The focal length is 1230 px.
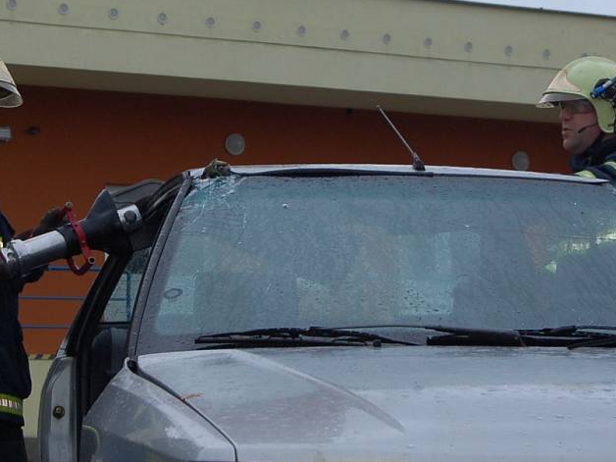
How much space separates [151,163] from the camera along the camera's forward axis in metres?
15.3

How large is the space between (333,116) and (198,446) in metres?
14.0

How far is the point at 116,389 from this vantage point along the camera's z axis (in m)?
2.97

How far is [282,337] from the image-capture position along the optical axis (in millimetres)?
2899

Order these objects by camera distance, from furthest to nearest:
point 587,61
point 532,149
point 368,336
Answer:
point 532,149
point 587,61
point 368,336

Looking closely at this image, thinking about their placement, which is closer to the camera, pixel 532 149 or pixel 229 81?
pixel 229 81

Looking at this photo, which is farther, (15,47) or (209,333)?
(15,47)

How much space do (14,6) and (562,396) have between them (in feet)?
39.0

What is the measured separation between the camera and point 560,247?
3.37 metres

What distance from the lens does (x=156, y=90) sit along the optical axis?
1489 centimetres

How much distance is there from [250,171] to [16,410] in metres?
1.28

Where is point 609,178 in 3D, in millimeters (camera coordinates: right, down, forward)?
(1013, -178, 4164)

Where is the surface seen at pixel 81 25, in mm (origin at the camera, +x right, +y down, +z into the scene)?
(-2489, -2257, 13543)

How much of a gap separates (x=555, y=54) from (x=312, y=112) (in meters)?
3.15

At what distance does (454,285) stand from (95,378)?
3.96ft

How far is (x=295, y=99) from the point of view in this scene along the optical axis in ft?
50.6

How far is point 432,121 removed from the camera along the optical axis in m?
16.4

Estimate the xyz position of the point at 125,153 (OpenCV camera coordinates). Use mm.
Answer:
(-2263, -959, 15212)

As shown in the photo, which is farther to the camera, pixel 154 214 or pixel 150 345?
pixel 154 214

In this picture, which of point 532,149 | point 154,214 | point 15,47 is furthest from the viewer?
point 532,149

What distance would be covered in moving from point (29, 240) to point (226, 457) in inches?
78.8

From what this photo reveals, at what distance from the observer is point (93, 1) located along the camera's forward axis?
13.7m

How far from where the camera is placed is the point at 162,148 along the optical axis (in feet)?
50.4
